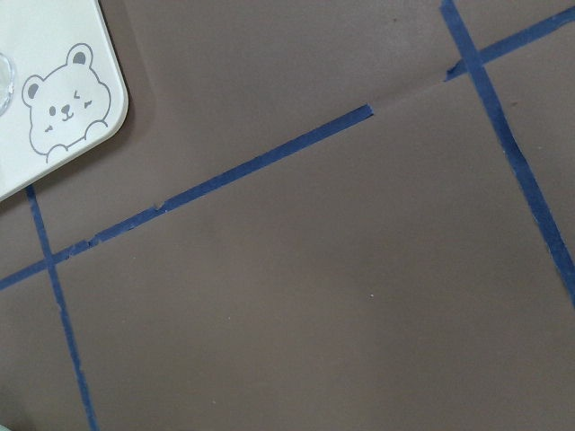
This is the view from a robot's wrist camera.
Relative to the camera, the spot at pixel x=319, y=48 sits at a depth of 31.3cm.
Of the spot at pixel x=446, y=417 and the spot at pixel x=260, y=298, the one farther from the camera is the spot at pixel x=260, y=298.
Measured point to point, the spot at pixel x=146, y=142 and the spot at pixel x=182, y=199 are 6.3cm apart.
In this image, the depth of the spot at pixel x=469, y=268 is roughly 27.4cm.
